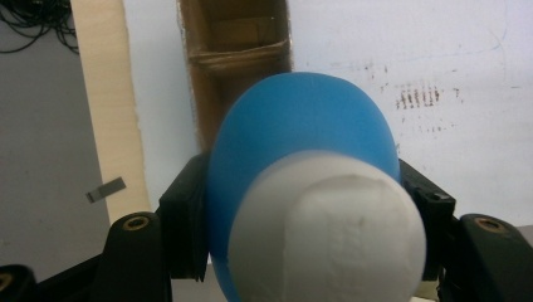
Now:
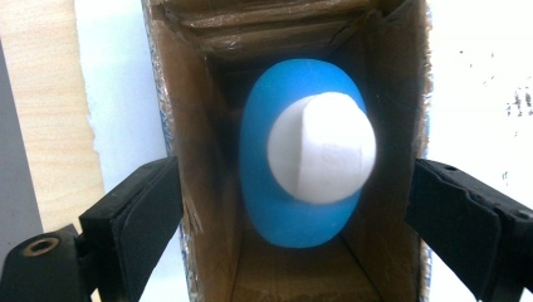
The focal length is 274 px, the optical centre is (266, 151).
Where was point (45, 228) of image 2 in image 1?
[104, 179]
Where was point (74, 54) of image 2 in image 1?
[127, 68]
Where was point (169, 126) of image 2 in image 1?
[193, 104]
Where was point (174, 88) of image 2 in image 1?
[195, 90]
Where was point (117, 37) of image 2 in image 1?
[154, 58]
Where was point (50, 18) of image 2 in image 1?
[113, 46]
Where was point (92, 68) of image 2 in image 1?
[138, 77]
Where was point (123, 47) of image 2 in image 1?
[157, 64]
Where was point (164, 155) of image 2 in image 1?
[181, 132]
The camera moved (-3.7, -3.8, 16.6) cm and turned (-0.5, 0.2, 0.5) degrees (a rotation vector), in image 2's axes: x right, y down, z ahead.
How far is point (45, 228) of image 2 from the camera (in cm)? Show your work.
Match in image 1: (104, 179)
Lens distortion: small
Corrected for the turn = (104, 179) rotated by (0.5, -0.2, -0.5) degrees = (103, 178)
Parallax in x = 103 - 45 = 58 px
Pixels from centre = 103 - 266 = -163 px
Depth = (focal length * move right - pixels from centre * move ahead) / parallax = (274 * (-3.7) - (-163) * 16.6) / 58 = (-1013.8 - (-2705.8)) / 58 = 1692 / 58 = 29.2 cm
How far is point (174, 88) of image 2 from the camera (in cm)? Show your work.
Match in image 1: (195, 90)
Lens distortion: small
Corrected for the turn = (195, 90) rotated by (0.5, -0.2, -0.5) degrees = (193, 88)
Parallax in x = 193 - 174 = 19 px
Pixels from centre = 193 - 266 = -73 px
Depth = (focal length * move right - pixels from centre * move ahead) / parallax = (274 * (-3.7) - (-73) * 16.6) / 19 = (-1013.8 - (-1211.8)) / 19 = 198 / 19 = 10.4 cm
